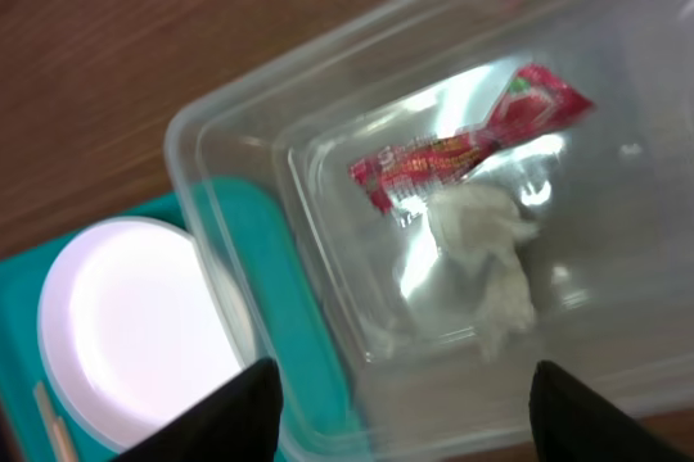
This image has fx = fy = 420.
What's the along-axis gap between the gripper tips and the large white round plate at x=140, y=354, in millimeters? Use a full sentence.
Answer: The large white round plate at x=140, y=354 lies ahead of the gripper tips, along the gripper axis, by 176mm.
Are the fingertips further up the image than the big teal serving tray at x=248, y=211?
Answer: No.
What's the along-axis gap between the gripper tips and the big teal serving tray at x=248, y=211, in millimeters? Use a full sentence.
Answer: The big teal serving tray at x=248, y=211 lies ahead of the gripper tips, along the gripper axis, by 150mm.
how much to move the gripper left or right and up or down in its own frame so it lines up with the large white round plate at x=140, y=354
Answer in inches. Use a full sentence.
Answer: Aligning the claw with the large white round plate at x=140, y=354 in the tool frame takes 8.0in to the left and 5.9in down.
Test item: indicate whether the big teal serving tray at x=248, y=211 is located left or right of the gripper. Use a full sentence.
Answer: The side of the gripper that the big teal serving tray at x=248, y=211 is on is the left.
